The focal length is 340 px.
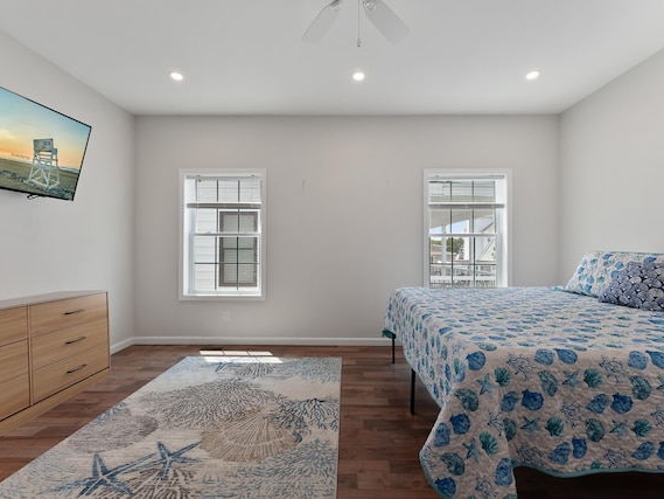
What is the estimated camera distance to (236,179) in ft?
13.4

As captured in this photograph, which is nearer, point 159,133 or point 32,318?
point 32,318

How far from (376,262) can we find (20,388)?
3139mm

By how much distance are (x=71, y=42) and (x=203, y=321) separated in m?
2.84

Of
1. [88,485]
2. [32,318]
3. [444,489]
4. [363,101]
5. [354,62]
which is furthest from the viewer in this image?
[363,101]

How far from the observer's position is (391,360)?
3.39m

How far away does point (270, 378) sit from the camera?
9.51ft

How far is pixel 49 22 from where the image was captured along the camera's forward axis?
2.39m

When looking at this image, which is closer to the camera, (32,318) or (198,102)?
(32,318)

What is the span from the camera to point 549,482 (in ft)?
5.26

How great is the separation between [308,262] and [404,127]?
6.34 ft

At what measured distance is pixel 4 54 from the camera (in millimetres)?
2523

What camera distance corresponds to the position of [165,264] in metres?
4.01

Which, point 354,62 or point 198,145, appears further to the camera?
point 198,145

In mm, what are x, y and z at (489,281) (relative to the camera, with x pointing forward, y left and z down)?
(4049, -1922, 383)

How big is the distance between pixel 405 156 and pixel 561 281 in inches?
91.2

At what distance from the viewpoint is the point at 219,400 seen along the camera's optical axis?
97.3 inches

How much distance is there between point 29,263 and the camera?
107 inches

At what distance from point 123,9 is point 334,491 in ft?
10.2

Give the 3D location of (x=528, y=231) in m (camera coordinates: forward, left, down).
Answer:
(3.88, -2.30, -0.20)

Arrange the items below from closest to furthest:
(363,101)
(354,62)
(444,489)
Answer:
(444,489) → (354,62) → (363,101)

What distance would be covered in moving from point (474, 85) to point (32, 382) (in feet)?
14.0

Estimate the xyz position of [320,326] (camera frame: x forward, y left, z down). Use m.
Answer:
(3.95, 0.13, 0.90)
